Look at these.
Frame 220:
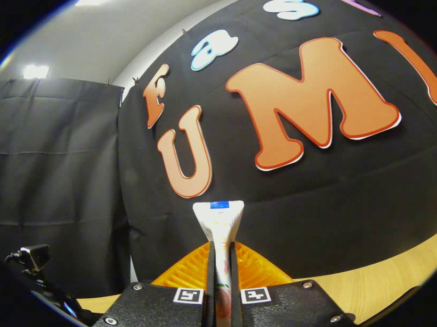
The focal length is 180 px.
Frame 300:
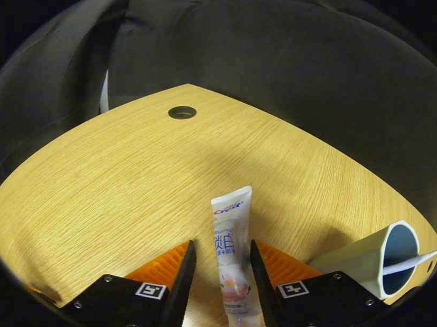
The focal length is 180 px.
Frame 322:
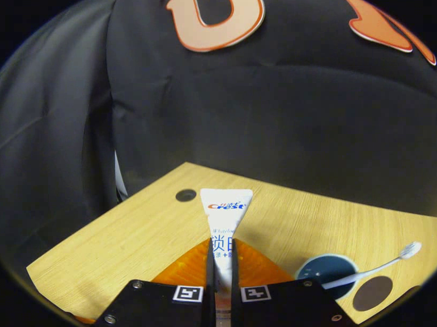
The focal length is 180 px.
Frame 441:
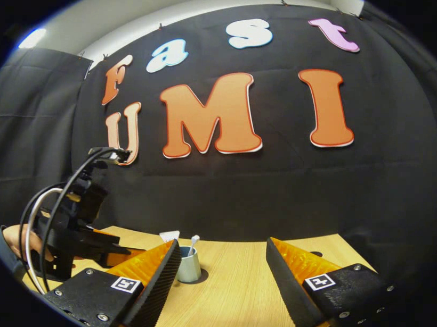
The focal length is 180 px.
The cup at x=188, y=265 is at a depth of 322 millimetres.
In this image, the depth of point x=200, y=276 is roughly 347 millimetres.
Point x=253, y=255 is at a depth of 433 millimetres.
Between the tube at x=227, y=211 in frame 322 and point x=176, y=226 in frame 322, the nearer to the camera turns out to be the tube at x=227, y=211 in frame 322.
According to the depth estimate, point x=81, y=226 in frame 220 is 496 millimetres from the camera.
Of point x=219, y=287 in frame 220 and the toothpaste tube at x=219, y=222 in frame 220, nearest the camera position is point x=219, y=287 in frame 220.
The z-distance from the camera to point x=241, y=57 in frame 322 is 248 millimetres.
